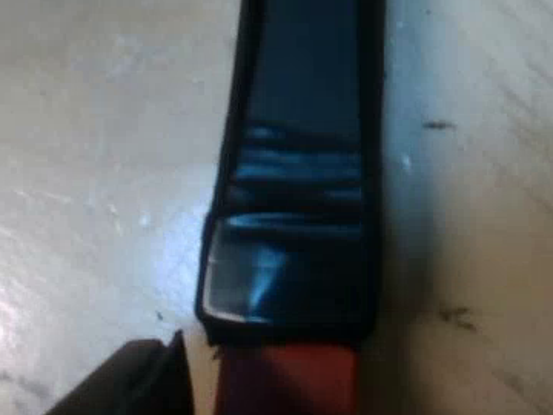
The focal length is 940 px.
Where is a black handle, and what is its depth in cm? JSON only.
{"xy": [289, 263], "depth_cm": 12.6}
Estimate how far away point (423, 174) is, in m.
0.16
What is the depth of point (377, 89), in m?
0.14
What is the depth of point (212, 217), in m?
0.13
